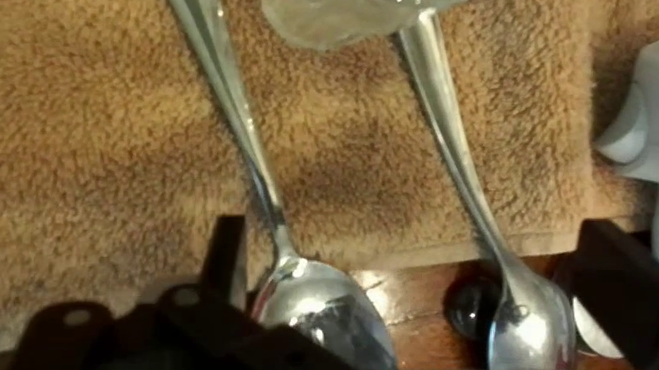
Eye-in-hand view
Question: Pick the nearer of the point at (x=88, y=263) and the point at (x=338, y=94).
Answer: The point at (x=88, y=263)

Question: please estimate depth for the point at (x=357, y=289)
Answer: 19.5 cm

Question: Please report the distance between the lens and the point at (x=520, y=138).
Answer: 21.6 cm

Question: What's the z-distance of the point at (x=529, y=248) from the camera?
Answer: 21.8 cm

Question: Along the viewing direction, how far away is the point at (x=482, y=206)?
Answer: 21.4 cm

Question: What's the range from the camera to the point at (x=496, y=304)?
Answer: 21.7 cm

